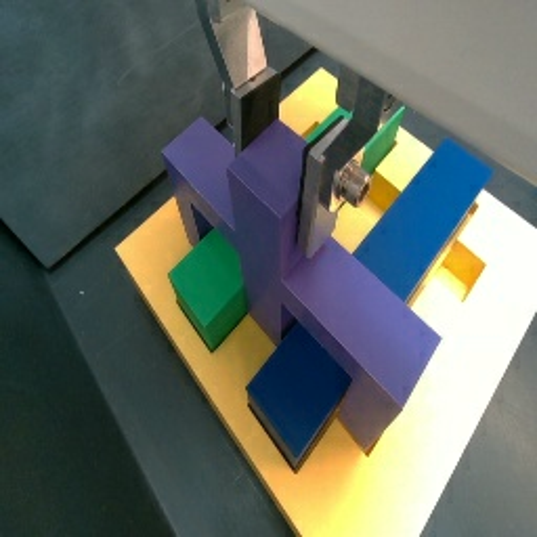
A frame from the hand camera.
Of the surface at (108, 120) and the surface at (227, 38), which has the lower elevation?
surface at (108, 120)
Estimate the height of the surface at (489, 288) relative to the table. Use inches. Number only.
2.1
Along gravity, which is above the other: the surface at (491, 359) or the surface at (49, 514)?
surface at (49, 514)
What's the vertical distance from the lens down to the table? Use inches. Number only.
9.7
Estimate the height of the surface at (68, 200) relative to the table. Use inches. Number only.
1.1
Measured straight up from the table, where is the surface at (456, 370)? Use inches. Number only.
2.1
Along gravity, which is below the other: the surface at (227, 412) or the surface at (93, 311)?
surface at (93, 311)
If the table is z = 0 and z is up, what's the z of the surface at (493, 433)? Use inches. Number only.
0.0
